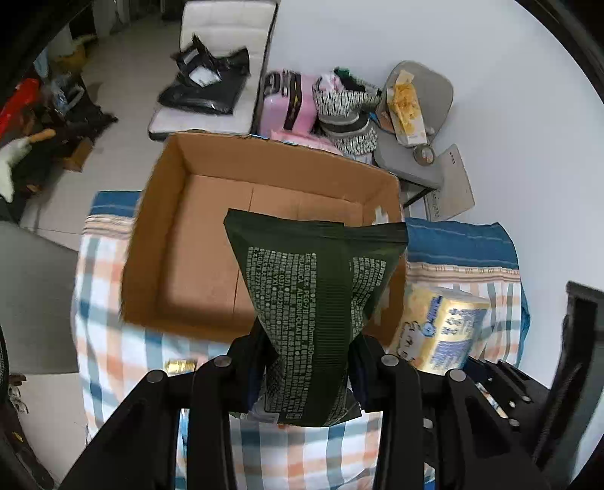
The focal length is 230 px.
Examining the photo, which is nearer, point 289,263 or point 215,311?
point 289,263

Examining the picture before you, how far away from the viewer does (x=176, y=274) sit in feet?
0.989

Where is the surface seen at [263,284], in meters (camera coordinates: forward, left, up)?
(0.094, 0.017, -0.011)

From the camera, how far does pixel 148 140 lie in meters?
1.050

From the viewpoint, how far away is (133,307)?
0.211m

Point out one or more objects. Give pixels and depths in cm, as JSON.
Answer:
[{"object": "dark green soft pack", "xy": [313, 302], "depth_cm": 9.2}, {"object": "pink suitcase", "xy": [287, 102], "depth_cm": 75.4}, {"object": "open cardboard box", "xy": [211, 241], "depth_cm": 32.8}, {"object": "grey chair", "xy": [435, 94], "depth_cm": 77.6}]

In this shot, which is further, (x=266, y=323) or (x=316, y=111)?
(x=316, y=111)

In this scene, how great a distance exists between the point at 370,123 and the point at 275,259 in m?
1.026

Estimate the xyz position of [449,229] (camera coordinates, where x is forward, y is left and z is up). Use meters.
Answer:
(0.477, -0.349, 0.065)

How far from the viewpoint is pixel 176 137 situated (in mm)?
248

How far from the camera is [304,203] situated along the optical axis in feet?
1.253

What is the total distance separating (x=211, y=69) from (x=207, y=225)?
82.5cm

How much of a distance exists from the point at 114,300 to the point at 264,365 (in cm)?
32.1

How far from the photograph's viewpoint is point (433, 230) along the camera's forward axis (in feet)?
1.509

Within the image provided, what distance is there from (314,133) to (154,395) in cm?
106.4

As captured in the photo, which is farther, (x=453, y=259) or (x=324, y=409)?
(x=453, y=259)

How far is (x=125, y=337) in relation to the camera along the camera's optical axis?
0.254 metres

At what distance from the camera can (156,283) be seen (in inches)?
10.85
